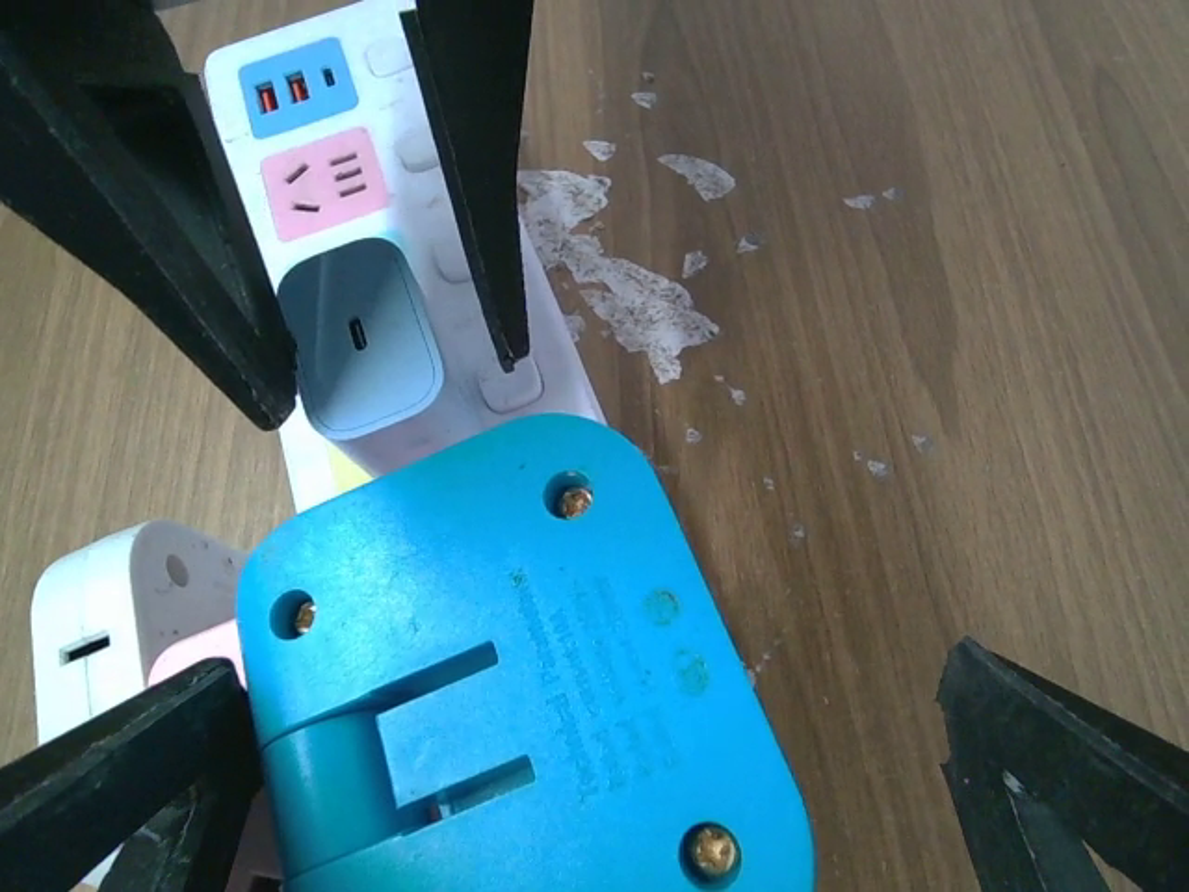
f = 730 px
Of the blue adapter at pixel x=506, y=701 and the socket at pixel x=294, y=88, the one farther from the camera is the socket.
